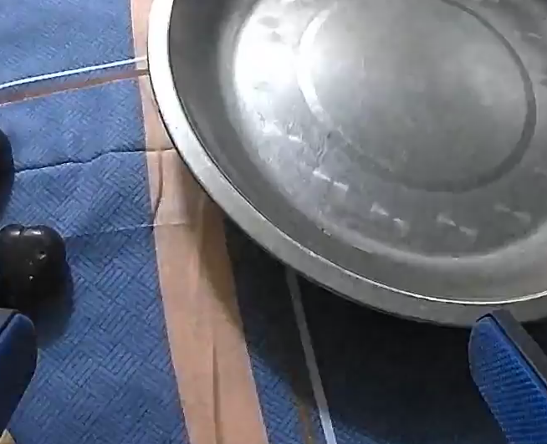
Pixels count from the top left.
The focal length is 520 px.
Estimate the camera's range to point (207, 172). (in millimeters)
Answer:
around 161 mm
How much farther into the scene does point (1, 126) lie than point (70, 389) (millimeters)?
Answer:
around 36 mm
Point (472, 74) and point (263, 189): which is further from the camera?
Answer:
point (472, 74)
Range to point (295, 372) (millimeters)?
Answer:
around 172 mm
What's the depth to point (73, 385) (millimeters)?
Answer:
around 165 mm
